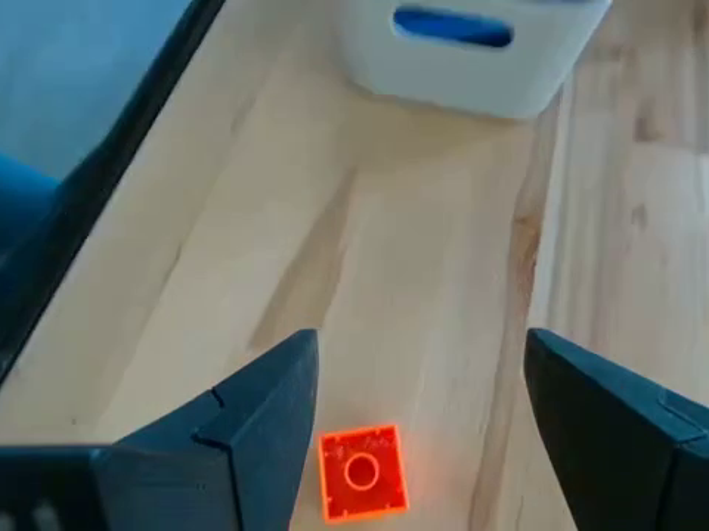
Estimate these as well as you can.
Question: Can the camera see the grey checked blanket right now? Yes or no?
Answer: no

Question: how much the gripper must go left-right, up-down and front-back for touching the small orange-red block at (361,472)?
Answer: 0.019 m to the left, 0.082 m down and 0.047 m forward

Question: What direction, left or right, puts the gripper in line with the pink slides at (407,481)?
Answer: I can't find the pink slides in this picture.

